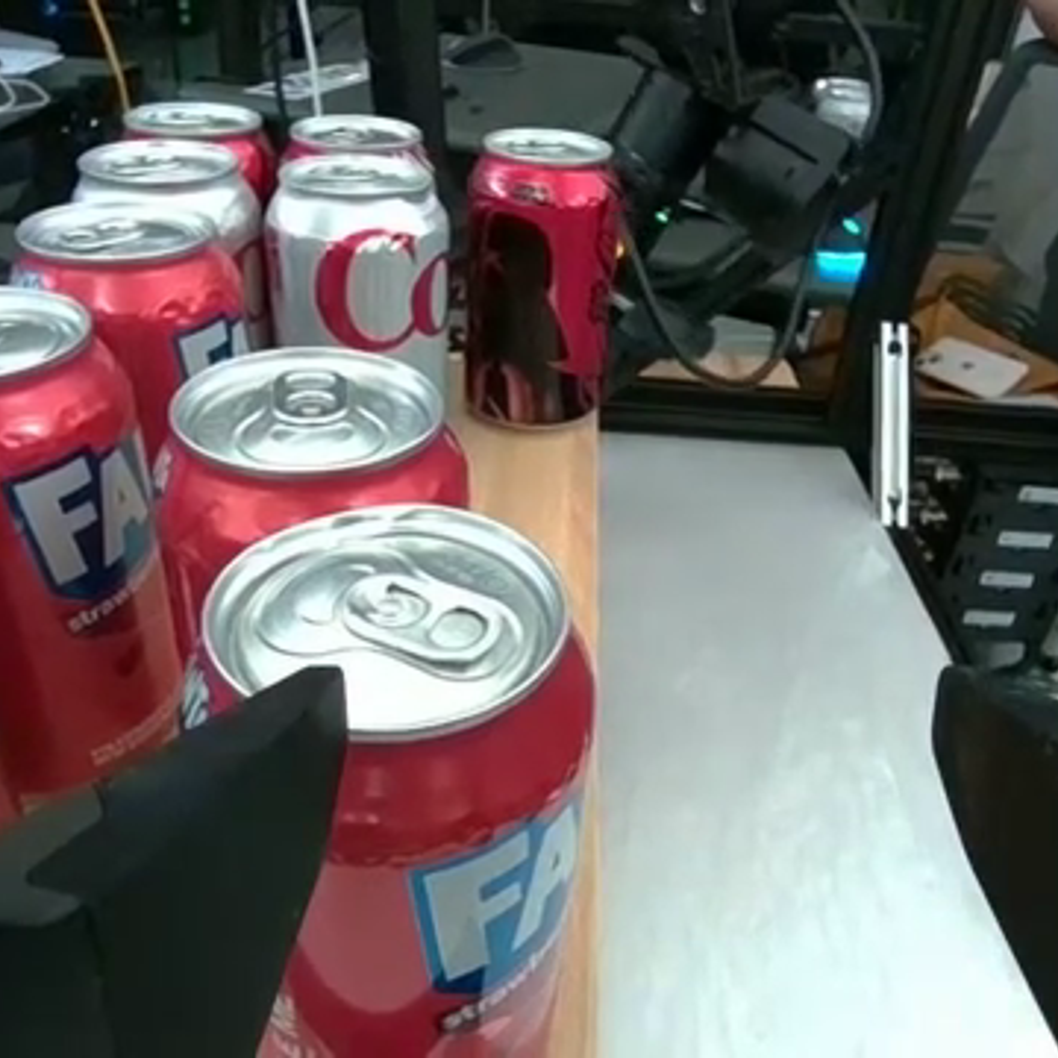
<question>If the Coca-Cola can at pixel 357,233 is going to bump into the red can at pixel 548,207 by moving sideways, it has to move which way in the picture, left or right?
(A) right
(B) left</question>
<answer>(A) right</answer>
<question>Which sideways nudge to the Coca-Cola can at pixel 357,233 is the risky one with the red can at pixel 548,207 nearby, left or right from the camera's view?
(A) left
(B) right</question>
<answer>(B) right</answer>
